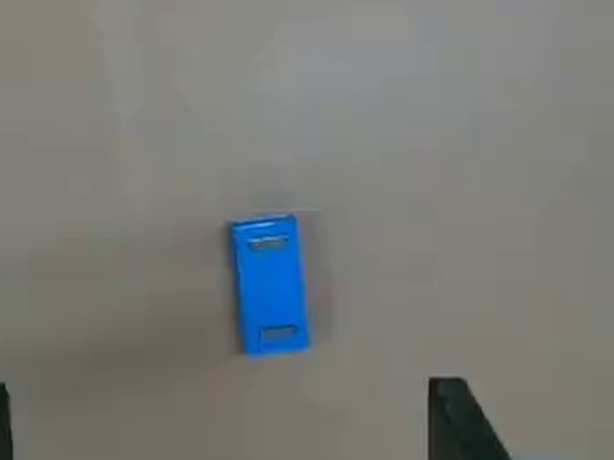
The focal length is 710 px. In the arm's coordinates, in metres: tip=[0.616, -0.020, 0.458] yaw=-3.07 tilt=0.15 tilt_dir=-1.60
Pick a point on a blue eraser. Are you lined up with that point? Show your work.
Blue eraser: at (268, 259)
Spot straight below the gripper: (248, 215)
Offset right in the picture ~ 0.017 m
Offset up in the picture ~ -0.032 m
Picture right, in the arm's axes = (cos(yaw), sin(yaw)) = (cos(-3.07), sin(-3.07)) = (-0.997, -0.072)
Picture up, in the arm's axes = (-sin(yaw), cos(yaw)) = (0.072, -0.997)
Move = offset right * picture right + offset up * picture up = 0.017 * (-0.997, -0.072) + (-0.032) * (0.072, -0.997) = (-0.019, 0.031) m
Target = tip + move = (0.616, -0.020) + (-0.019, 0.031) = (0.597, 0.011) m
Length of the move = sqrt((-0.019)**2 + 0.031**2) = 0.036 m
Lined up (within 0.02 m)? 0.036 >= 0.02, so no
